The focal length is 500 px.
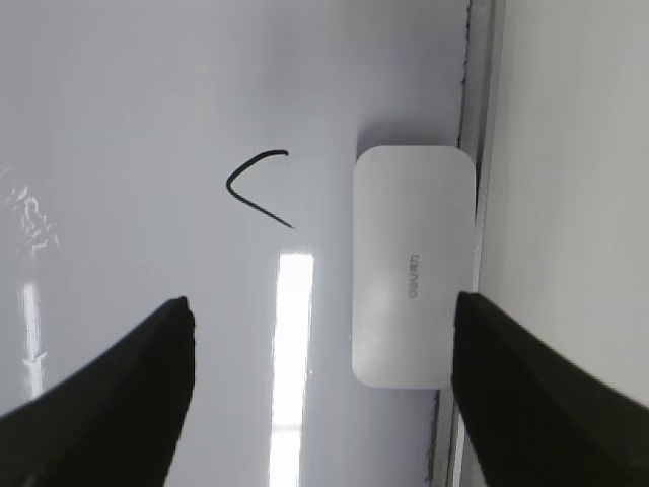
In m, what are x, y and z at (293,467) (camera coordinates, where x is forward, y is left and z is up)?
(0.307, 0.020, -0.148)

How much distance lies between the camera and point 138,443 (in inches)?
3.49

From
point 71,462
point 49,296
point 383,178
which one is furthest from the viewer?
point 49,296

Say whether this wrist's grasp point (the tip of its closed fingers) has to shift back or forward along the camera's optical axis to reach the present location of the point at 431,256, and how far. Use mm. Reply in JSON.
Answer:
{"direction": "forward", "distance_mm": 142}

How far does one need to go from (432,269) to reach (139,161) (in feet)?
0.560

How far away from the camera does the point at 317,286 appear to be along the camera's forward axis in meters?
0.284

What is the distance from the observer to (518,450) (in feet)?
0.279

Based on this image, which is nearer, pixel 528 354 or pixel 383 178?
pixel 528 354

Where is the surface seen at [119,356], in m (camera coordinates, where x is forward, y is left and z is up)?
(0.090, 0.037, -0.024)

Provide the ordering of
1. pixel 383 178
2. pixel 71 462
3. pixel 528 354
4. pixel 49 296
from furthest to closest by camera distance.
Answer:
1. pixel 49 296
2. pixel 383 178
3. pixel 528 354
4. pixel 71 462

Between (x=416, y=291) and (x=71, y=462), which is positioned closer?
(x=71, y=462)

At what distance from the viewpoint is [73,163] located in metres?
0.278

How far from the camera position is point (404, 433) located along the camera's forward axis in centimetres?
29.9

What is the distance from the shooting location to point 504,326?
0.099 metres

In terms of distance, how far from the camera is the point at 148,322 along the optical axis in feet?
0.340

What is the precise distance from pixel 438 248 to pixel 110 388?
20.5 cm

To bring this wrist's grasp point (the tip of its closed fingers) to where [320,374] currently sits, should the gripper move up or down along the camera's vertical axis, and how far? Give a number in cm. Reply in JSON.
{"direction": "down", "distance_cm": 6.3}

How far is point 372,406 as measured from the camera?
296 millimetres

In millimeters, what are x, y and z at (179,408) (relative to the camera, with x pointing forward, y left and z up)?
(109, 32, -40)

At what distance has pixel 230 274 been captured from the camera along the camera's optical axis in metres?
0.286

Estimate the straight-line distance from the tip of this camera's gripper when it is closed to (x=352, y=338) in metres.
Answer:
0.160

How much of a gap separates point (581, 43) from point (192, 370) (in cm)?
25.3

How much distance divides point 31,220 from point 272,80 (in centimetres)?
15.9

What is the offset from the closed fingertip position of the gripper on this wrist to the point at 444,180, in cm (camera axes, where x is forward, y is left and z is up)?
(13.0, -6.1, 4.8)

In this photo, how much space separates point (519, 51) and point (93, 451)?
0.264 meters

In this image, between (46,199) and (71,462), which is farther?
(46,199)

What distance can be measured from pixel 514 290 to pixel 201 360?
0.188m
